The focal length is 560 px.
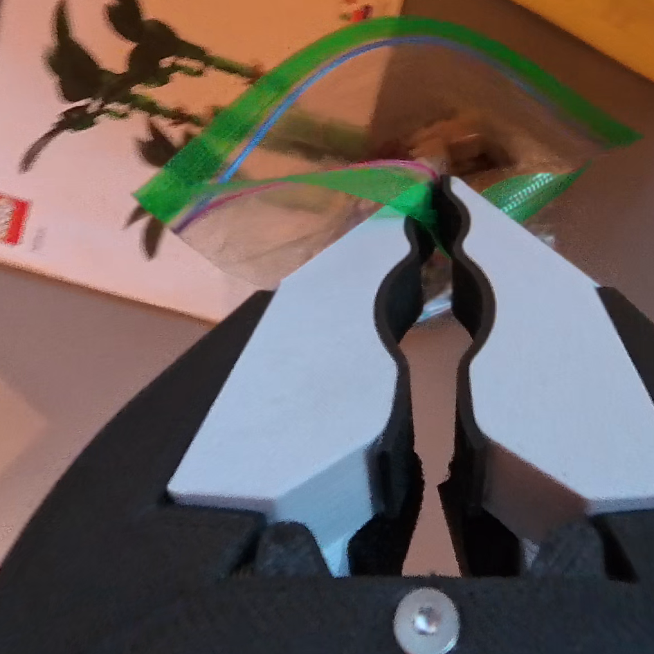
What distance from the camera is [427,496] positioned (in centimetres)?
28.5

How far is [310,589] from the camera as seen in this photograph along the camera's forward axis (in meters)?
0.059

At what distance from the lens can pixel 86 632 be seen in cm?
6.5

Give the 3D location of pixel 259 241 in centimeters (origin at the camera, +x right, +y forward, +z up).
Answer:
(-1.6, 15.5, 2.4)

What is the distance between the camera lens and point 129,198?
0.281 m

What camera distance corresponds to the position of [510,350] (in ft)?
0.267

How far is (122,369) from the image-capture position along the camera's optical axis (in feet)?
0.996

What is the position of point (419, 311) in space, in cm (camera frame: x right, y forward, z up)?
(1.9, 11.1, 0.3)

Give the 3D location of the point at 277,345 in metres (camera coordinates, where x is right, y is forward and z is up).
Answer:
(-0.006, 0.090, -0.002)

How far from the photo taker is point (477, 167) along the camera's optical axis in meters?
0.161

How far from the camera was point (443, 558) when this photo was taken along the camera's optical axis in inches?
11.42

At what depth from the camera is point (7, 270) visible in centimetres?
30.5
